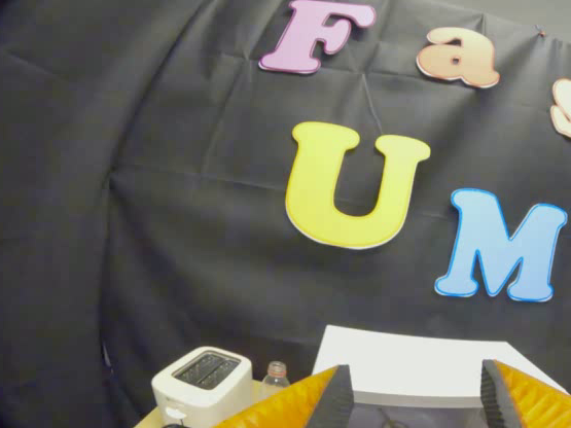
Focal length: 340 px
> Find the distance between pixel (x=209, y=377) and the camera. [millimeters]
538 millimeters.
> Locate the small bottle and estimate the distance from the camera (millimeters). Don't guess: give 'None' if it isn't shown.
(x=276, y=373), 545 millimeters
